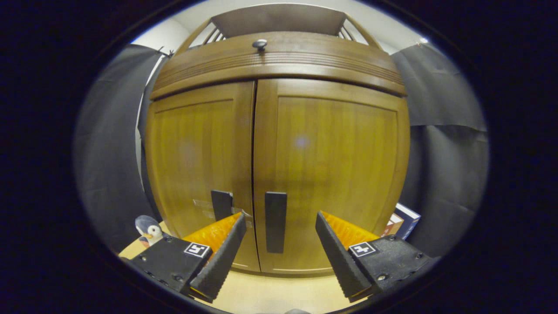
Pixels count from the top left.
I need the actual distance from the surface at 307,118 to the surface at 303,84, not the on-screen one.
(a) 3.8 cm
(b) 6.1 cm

(b)

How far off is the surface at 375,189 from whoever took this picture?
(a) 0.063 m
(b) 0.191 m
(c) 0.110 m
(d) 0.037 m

(b)

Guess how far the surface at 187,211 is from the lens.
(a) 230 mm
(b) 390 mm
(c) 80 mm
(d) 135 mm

(a)

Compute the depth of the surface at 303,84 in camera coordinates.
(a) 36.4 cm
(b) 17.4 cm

(b)

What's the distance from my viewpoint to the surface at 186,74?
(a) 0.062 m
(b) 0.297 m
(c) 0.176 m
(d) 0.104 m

(c)

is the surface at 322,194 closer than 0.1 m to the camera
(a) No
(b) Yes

(a)

